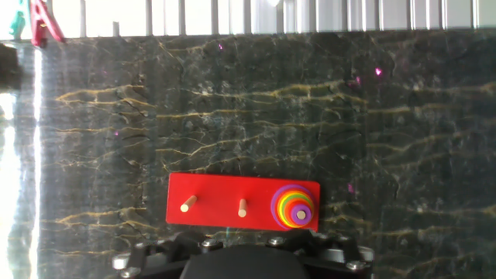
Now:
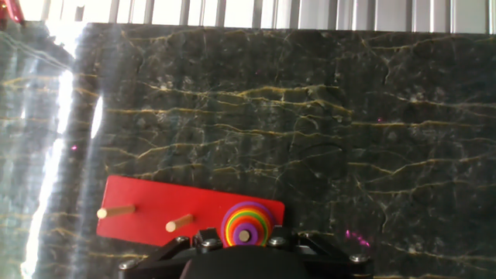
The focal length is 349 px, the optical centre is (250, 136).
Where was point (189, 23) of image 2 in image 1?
[220, 31]
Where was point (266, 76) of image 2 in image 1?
[294, 76]
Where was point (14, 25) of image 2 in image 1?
[55, 43]
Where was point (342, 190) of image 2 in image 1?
[364, 167]
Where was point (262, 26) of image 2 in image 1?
[285, 30]
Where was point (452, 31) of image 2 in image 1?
[444, 27]
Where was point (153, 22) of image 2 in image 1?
[187, 32]
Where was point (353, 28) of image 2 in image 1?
[363, 27]
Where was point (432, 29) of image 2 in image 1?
[428, 25]
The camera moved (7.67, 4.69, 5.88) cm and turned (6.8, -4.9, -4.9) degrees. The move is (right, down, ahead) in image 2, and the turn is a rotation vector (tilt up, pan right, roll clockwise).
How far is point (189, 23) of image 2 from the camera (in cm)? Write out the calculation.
In image 1: (220, 31)
Lens distortion: small
With the camera's turn undone = (220, 31) rotated by (-6.8, 4.9, 4.9) degrees = (257, 74)
Parallax in x = 257 - 189 = 68 px
Pixels from centre = 257 - 250 = 7 px
Depth = (focal length * move right - pixels from centre * move ahead) / parallax = (349 * 7.67 - 7 * 5.88) / 68 = (2676.83 - 41.16) / 68 = 2635.67 / 68 = 38.8 cm
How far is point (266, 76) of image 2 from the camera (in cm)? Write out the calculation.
In image 1: (294, 76)
Lens distortion: small
With the camera's turn undone = (294, 76) rotated by (-6.8, 4.9, 4.9) degrees = (327, 123)
Parallax in x = 327 - 266 = 61 px
Pixels from centre = 327 - 250 = 77 px
Depth = (focal length * move right - pixels from centre * move ahead) / parallax = (349 * 7.67 - 77 * 5.88) / 61 = (2676.83 - 452.76) / 61 = 2224.07 / 61 = 36.5 cm
